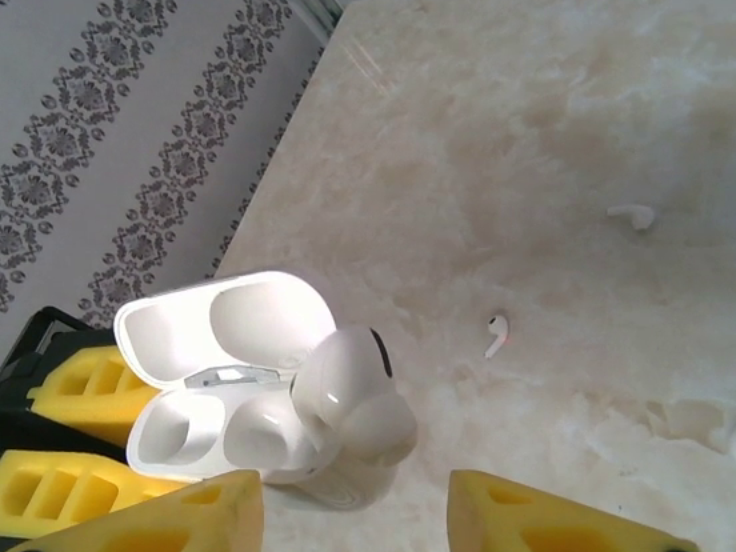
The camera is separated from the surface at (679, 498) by 11.6 inches.
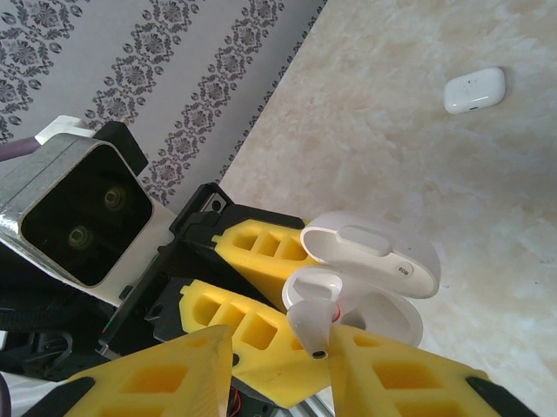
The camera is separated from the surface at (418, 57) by 17.9 inches.
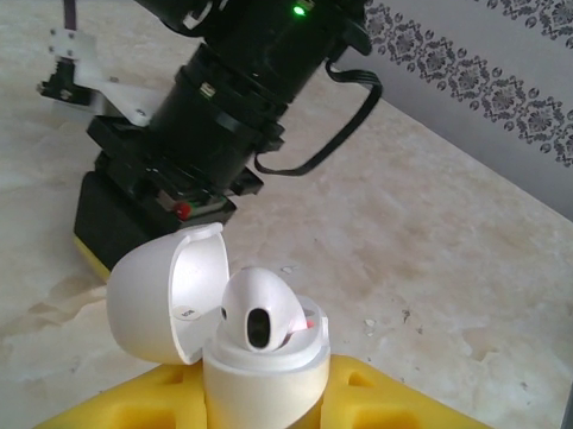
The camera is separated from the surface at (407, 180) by 21.9 inches.
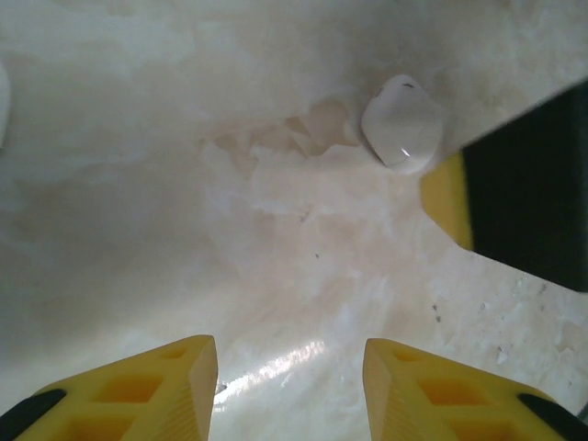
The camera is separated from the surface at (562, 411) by 2.2 inches.
